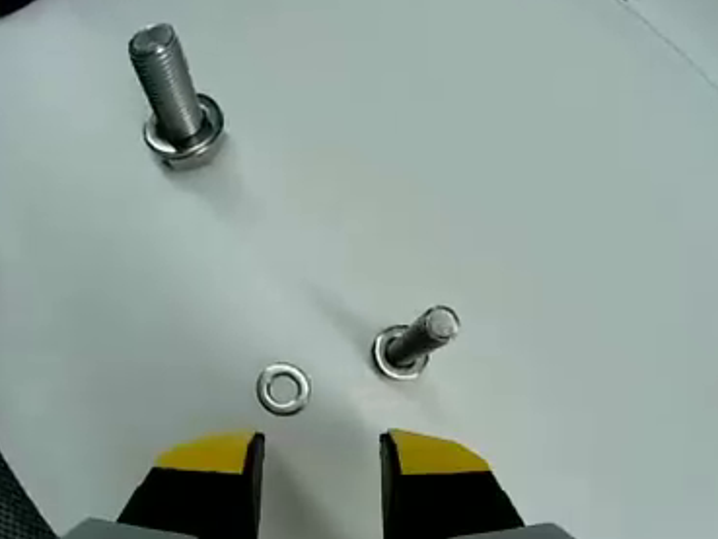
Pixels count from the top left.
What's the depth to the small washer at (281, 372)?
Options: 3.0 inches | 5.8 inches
5.8 inches
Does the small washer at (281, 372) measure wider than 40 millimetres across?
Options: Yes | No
No
